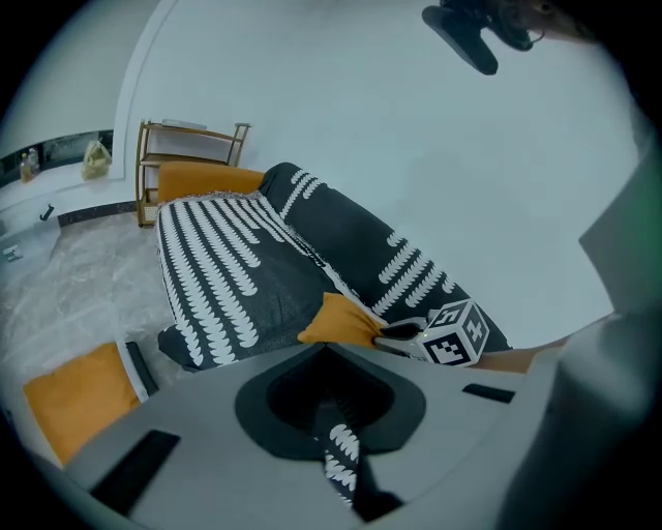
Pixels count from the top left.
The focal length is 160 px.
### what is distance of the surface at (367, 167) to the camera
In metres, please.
It's roughly 0.606 m from the lens.

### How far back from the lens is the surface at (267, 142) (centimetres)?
91.5 cm.

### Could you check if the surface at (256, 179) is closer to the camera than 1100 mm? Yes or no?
Yes

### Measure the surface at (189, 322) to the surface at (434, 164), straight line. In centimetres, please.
89.6 cm or so.

